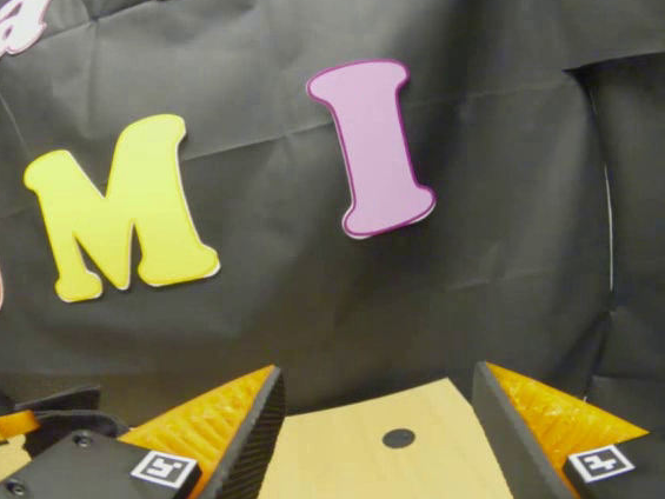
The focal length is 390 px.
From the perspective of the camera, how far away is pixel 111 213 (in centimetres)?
73.8

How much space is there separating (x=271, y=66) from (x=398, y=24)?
0.306m

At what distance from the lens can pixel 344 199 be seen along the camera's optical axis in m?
0.730

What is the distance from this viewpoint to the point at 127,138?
727 millimetres

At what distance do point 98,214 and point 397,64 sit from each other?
29.11 inches

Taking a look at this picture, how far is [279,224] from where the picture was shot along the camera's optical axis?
74.1 cm

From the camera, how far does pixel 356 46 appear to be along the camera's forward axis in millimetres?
719

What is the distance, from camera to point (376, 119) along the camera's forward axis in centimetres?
69.4

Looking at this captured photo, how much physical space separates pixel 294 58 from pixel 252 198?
0.361 meters

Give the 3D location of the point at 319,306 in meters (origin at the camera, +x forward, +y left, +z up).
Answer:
(0.761, 0.027, -0.130)

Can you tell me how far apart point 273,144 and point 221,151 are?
109 millimetres

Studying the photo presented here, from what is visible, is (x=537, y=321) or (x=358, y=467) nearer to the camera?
(x=358, y=467)

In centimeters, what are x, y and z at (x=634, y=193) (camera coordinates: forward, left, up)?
(62.3, -64.3, 12.2)

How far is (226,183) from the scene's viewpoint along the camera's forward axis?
74.2 cm

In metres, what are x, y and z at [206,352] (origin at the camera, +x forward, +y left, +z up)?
(0.768, 0.273, -0.253)

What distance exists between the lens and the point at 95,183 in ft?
2.457

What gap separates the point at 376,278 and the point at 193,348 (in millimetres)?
428

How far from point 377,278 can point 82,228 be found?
670 mm

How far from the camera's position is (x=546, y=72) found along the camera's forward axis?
27.74 inches
